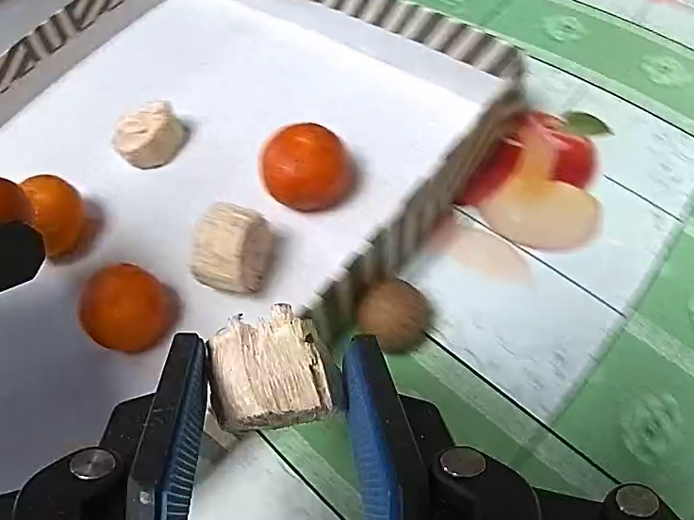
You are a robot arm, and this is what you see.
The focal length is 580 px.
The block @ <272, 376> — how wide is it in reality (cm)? 2.5
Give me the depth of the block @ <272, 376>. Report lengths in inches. 4.4
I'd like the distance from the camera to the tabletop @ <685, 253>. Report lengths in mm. 168
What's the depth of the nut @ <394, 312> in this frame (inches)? 6.8
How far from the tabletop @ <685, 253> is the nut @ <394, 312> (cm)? 11.2
